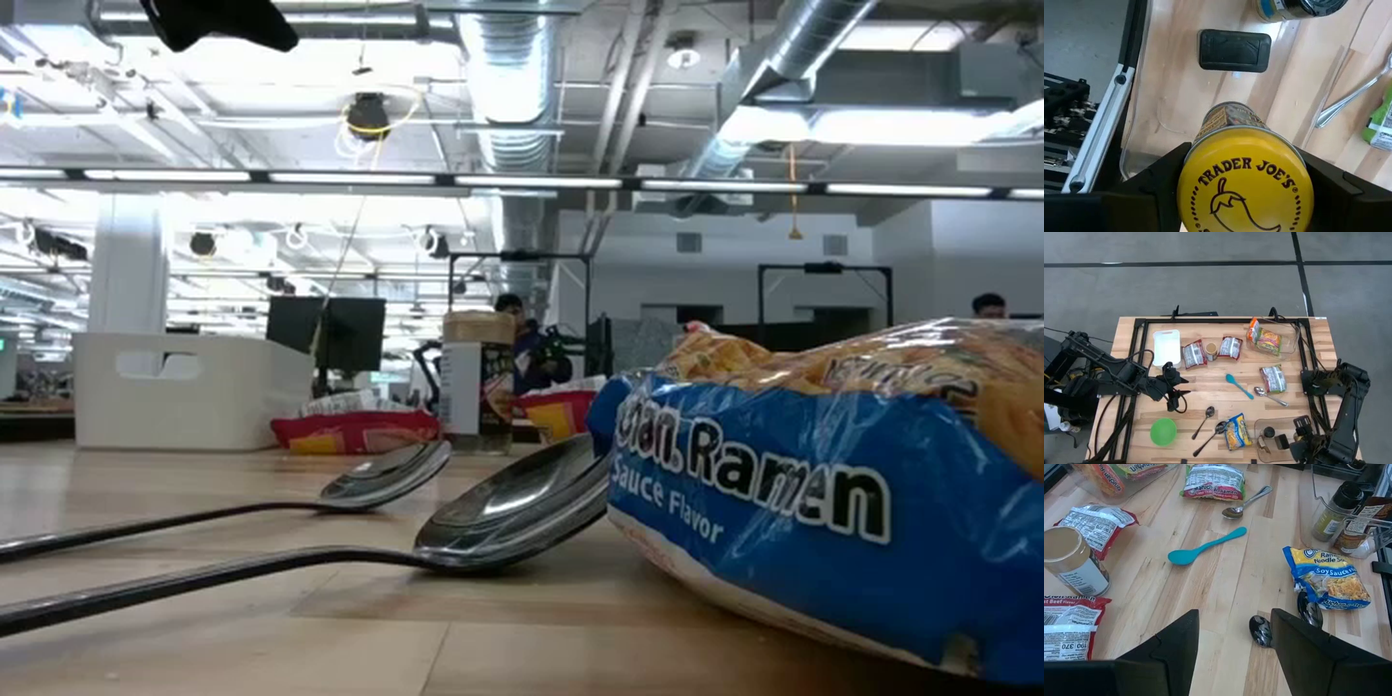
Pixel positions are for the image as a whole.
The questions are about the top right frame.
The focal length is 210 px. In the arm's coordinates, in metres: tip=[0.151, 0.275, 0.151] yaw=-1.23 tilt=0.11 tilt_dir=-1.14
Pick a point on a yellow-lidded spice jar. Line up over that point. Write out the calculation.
Yellow-lidded spice jar: pixel (1245, 169)
Spot straight below the gripper: (1239, 152)
Gap right in the image ~ -0.006 m (as if seen from straight overhead; perspective puts the point's pixel right of the landing spot)
Gap up in the image ~ 0.016 m (as if seen from straight overhead; perspective puts the point's pixel below the landing spot)
Image right, in the arm's axes = (cos(yaw), sin(yaw)) = (cos(-1.23), sin(-1.23)) = (0.334, -0.942)
Image up, in the arm's axes = (-sin(yaw), cos(yaw)) = (0.942, 0.334)
Move = gap right * image right + gap up * image up = -0.006 * (0.334, -0.942) + 0.016 * (0.942, 0.334) = (0.013, 0.011) m
New position = tip + move = (0.151, 0.275) + (0.013, 0.011) = (0.164, 0.286) m
Distance to move = sqrt(0.013**2 + 0.011**2) = 0.017 m
Already lined up (within 0.02 m)? 0.017 < 0.02, so yes
